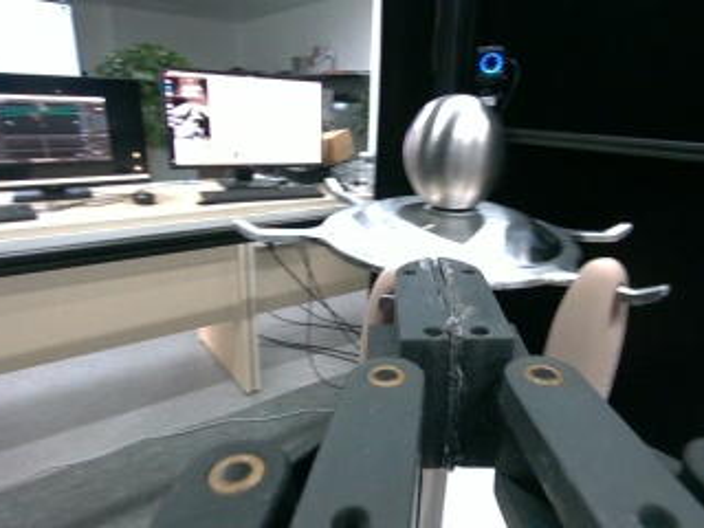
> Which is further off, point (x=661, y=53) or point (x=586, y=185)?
point (x=586, y=185)
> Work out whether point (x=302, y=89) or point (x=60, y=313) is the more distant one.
point (x=302, y=89)
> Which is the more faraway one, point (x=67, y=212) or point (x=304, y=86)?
point (x=304, y=86)
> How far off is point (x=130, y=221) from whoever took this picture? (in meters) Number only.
1.47
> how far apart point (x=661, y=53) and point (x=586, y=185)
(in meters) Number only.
0.33
